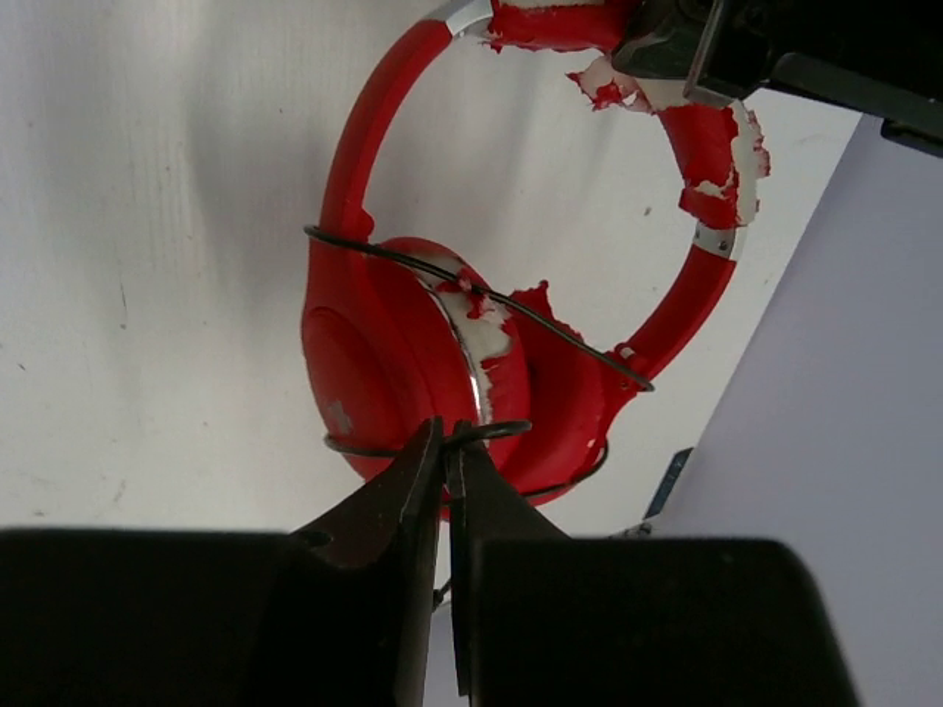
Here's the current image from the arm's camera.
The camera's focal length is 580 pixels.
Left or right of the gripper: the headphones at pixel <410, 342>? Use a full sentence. With the gripper as reference, the headphones at pixel <410, 342> sit to the left.
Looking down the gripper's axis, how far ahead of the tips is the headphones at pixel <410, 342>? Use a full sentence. The fingertips would draw even with the headphones at pixel <410, 342> after a forward move of 30 mm.
